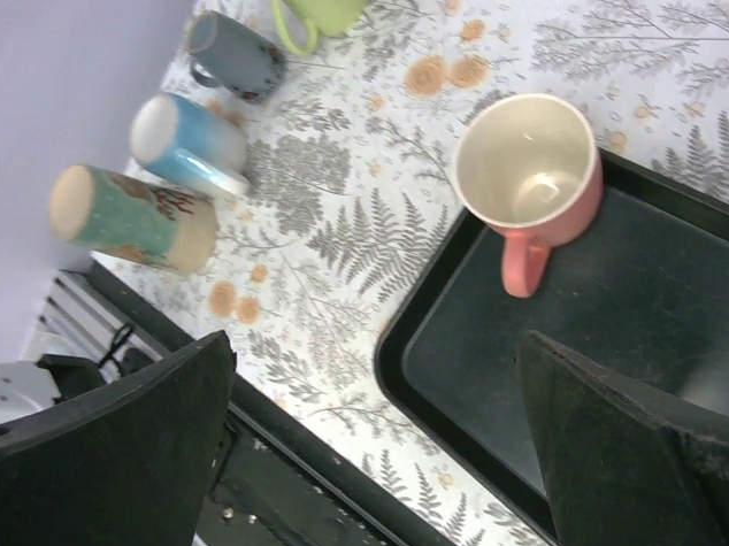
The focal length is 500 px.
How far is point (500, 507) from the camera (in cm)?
36.2
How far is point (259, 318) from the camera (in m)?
0.502
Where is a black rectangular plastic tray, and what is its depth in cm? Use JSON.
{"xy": [691, 295], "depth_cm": 32.4}
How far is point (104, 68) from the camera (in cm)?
63.8
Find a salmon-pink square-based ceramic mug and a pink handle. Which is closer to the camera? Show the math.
Salmon-pink square-based ceramic mug: at (524, 160), depth ~ 35.3 cm
Pink handle: at (524, 253), depth ~ 29.2 cm
Depths: 29.2 < 35.3
Closer: pink handle
